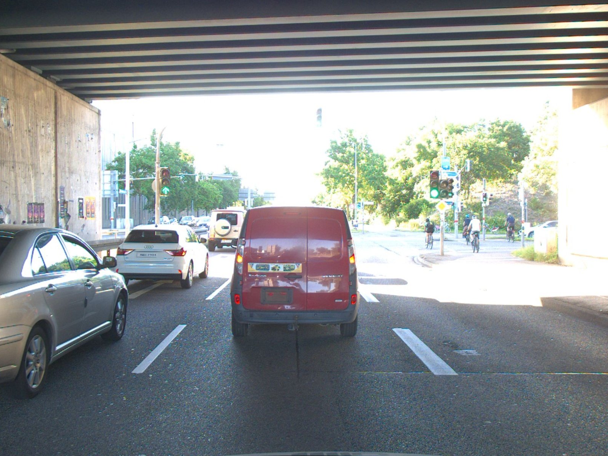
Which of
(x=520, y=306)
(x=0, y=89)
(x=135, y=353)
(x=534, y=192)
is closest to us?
(x=135, y=353)

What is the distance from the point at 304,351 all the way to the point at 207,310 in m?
3.51

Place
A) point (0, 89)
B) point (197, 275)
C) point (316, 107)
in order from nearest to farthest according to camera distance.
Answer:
point (0, 89), point (197, 275), point (316, 107)

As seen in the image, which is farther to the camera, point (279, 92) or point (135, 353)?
point (279, 92)

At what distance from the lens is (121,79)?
17454 mm

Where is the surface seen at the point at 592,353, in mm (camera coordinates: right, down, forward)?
(3558, 1470, 7541)

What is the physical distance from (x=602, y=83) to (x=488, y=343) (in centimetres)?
1278

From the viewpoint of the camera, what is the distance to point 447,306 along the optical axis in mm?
11524

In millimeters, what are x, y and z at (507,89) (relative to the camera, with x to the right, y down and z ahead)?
(6046, -3939, 18180)

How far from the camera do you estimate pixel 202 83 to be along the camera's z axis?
18.0m

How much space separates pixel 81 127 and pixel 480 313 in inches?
506

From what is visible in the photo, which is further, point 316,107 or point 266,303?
point 316,107

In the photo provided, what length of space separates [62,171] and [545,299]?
1249 centimetres

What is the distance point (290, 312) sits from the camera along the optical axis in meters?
7.80

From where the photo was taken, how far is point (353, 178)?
2962 inches

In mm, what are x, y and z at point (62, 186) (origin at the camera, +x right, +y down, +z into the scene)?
(-6534, -1061, 16658)

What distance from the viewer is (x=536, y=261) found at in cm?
2053

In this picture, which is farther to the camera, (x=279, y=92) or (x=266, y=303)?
(x=279, y=92)

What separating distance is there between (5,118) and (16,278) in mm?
9528

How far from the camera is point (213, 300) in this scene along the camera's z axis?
12147 mm

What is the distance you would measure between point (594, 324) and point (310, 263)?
491cm

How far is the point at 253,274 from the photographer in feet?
25.7

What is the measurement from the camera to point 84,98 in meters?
19.5
